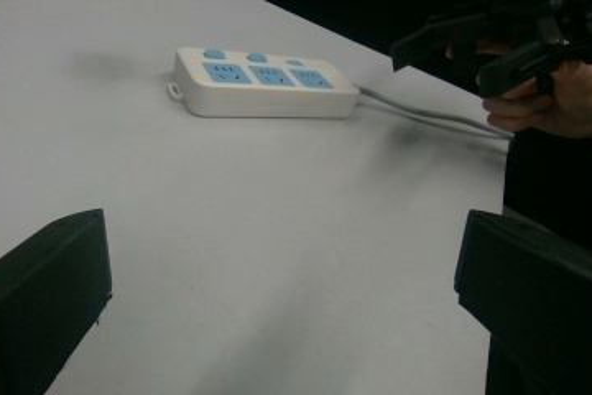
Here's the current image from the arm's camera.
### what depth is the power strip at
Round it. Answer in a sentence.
The scene depth at the power strip is 28 cm.

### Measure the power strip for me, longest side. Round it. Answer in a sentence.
Judging from the image, the power strip is about 17 cm long.

